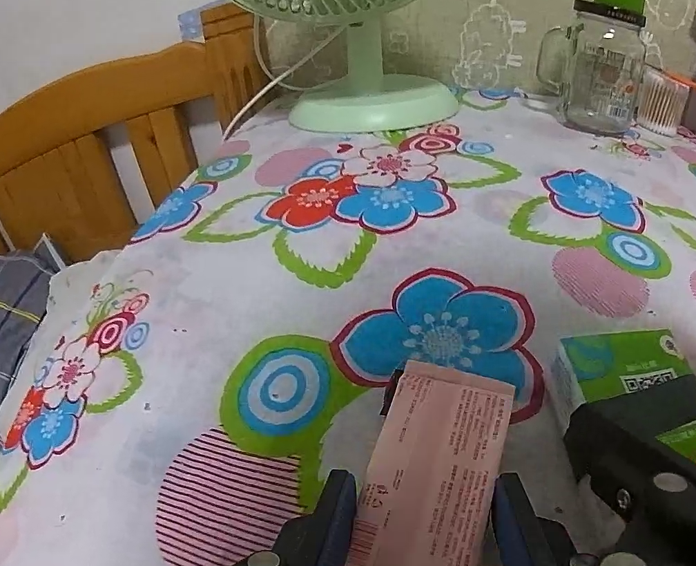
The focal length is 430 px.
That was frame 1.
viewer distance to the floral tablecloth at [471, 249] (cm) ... 21.5
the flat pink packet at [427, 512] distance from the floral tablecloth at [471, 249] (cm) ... 14.6
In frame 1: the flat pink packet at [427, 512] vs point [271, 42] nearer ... flat pink packet at [427, 512]
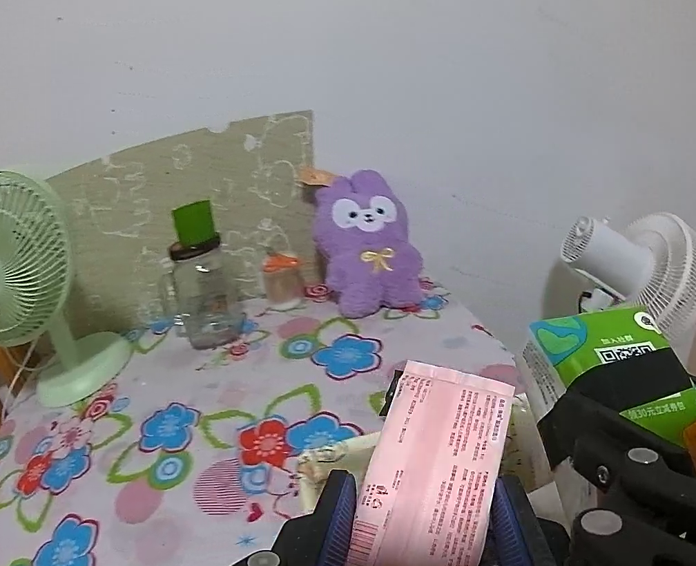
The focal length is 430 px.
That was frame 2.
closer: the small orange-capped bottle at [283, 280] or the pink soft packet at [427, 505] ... pink soft packet
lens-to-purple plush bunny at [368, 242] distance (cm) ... 57.1
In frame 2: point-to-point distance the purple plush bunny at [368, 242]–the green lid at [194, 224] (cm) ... 22.9
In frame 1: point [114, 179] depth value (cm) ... 63.2
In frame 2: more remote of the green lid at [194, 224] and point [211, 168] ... point [211, 168]
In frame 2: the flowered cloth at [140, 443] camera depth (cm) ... 38.8
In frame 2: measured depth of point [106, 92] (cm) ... 52.1
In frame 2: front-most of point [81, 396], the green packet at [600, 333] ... green packet at [600, 333]
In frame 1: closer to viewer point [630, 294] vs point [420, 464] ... point [420, 464]
